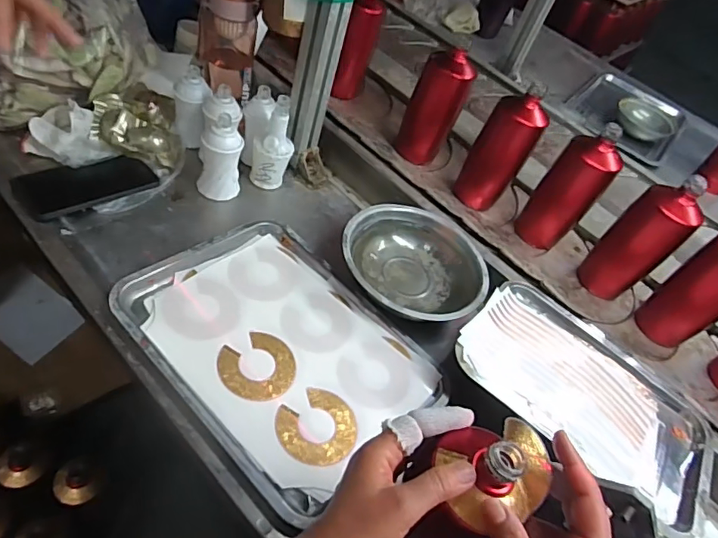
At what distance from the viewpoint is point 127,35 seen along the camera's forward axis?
0.724 metres

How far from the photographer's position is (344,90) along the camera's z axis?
0.947 meters

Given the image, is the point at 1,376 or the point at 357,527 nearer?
the point at 357,527

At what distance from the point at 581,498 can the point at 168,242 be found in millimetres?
532

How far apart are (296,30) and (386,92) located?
354 millimetres

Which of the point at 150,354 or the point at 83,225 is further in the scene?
the point at 83,225

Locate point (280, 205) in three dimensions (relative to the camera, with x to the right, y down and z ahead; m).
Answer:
(-0.119, -0.096, 0.769)

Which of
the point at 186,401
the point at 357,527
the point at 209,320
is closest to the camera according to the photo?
the point at 357,527

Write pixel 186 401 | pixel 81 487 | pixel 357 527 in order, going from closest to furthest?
pixel 357 527 → pixel 186 401 → pixel 81 487

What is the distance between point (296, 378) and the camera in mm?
571

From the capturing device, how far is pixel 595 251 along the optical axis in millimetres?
802

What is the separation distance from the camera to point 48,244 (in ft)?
1.943

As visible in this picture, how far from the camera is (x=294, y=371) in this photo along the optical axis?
57.6cm

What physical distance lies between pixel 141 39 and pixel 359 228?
0.452 m

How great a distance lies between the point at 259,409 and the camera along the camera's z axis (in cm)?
53.3

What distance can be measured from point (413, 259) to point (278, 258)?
0.656ft

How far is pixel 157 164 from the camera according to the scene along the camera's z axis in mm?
720

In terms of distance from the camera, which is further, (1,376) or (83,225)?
(1,376)

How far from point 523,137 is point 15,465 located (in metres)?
0.950

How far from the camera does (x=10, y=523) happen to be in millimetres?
762

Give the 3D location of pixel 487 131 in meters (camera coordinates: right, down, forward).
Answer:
(0.197, -0.212, 0.792)

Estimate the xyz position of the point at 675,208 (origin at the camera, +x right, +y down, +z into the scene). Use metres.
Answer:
(0.418, -0.080, 0.688)

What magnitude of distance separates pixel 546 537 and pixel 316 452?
23.1 cm
